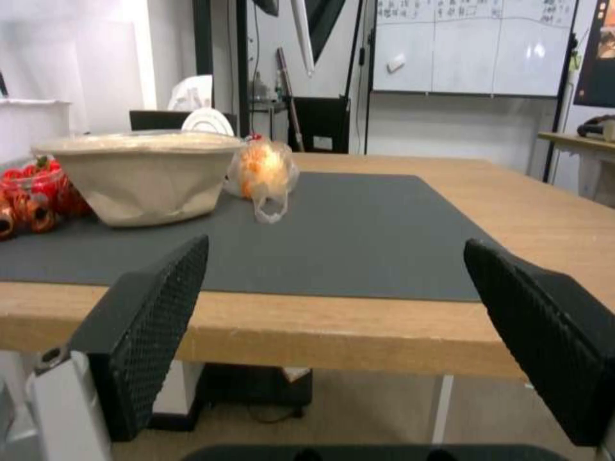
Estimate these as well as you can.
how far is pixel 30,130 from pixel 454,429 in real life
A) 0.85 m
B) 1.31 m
B
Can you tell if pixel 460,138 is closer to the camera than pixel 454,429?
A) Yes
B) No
B
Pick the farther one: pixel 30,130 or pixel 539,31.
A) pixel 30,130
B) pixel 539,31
B
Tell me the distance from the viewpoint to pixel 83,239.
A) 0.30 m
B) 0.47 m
A
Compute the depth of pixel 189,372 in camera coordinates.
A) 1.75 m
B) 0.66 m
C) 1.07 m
C
